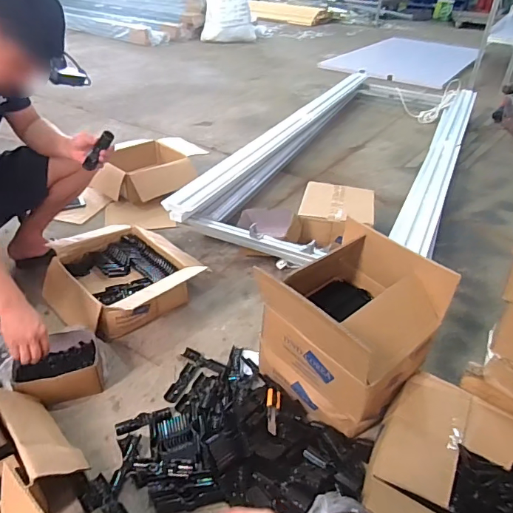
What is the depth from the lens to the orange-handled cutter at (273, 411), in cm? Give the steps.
Edge pixels: (274, 388), (270, 434)
Real span across the view ≈ 10.9 cm
Span in the image = √((274 - 270)² + (434 - 388)²) = 46 px
Focal length ≈ 440 px
Depth = focal length · real span / span in the image = 440 · 10.9 / 46 = 104.3 cm
